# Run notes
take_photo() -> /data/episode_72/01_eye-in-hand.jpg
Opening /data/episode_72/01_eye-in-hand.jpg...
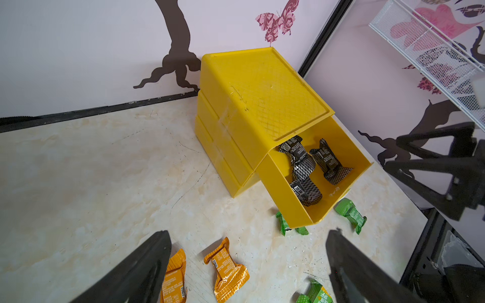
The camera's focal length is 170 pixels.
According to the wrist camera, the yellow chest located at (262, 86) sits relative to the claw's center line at 0.04 meters up.
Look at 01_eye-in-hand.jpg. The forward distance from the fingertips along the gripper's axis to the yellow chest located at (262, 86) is 0.26 meters.
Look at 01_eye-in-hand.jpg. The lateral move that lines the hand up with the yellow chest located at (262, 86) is 0.03 meters to the right.
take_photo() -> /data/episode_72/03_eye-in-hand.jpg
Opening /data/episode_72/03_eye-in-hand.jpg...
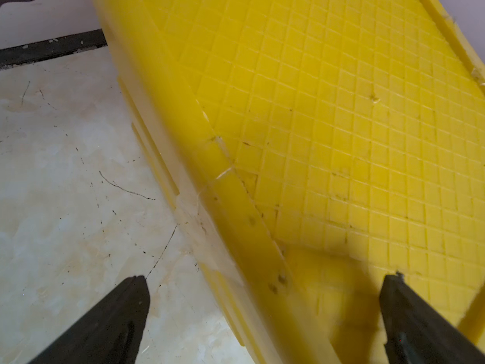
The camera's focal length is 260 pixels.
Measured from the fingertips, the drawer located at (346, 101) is 0.08 meters away.
